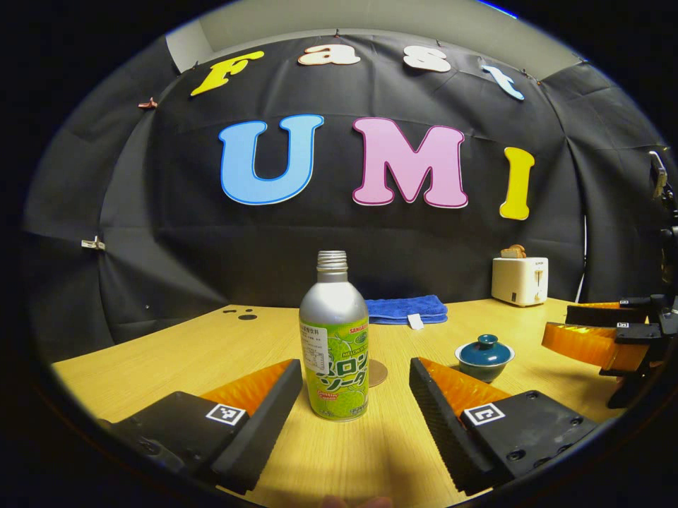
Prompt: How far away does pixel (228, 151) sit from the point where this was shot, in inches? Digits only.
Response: 20.6

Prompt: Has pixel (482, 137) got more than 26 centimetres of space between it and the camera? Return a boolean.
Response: True

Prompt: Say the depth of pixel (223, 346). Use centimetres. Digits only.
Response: 35.4

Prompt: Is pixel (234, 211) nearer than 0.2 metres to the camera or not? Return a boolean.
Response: False

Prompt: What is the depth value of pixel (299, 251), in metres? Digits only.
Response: 0.571

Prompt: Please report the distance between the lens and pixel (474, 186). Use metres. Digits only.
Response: 0.541

